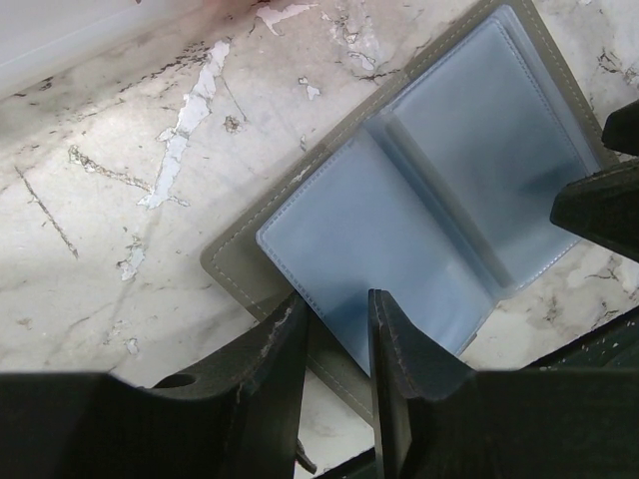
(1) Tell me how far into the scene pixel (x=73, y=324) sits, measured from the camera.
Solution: approximately 153 mm
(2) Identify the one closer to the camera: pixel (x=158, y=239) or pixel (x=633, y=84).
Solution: pixel (x=158, y=239)
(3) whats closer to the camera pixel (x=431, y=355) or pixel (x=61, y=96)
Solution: pixel (x=431, y=355)
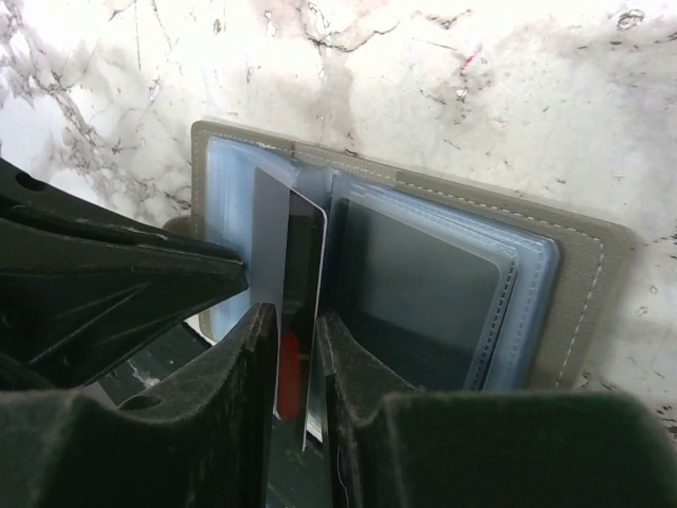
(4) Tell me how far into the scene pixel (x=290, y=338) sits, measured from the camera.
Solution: approximately 165 mm
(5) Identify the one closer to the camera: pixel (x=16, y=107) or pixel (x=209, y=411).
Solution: pixel (x=209, y=411)
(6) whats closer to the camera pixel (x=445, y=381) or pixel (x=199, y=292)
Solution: pixel (x=445, y=381)
